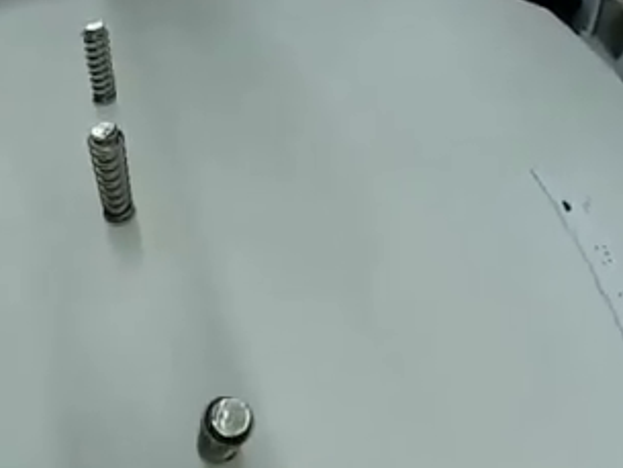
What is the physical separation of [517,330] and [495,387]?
4.3 cm

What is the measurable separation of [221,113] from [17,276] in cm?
16.2

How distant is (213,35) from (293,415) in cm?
30.1

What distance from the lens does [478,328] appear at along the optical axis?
8.89 inches

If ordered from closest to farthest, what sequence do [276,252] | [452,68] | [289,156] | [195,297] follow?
[195,297] < [276,252] < [289,156] < [452,68]

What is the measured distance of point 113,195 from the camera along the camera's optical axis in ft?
0.60

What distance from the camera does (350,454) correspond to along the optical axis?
0.17 m

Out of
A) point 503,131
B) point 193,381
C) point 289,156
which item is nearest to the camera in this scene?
point 193,381

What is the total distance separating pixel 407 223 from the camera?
25.4 cm

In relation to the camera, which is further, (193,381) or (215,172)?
(215,172)

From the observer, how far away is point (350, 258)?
0.746 feet

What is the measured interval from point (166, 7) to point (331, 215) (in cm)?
27.3

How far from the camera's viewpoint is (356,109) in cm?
30.9

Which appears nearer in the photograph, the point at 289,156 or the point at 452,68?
the point at 289,156

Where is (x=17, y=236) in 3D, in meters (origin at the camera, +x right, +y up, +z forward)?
(-0.149, 0.004, 0.186)

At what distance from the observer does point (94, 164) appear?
6.62 inches

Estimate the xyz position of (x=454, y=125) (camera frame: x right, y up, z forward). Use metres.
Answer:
(0.119, 0.090, 0.334)

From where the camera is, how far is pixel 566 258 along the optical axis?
28.6 cm

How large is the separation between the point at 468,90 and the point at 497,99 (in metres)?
0.04

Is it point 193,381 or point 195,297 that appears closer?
point 193,381

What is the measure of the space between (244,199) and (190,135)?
5.8 cm

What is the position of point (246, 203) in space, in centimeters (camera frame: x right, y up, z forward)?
(-3.5, 1.7, 23.1)

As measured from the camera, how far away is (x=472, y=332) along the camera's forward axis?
0.731ft
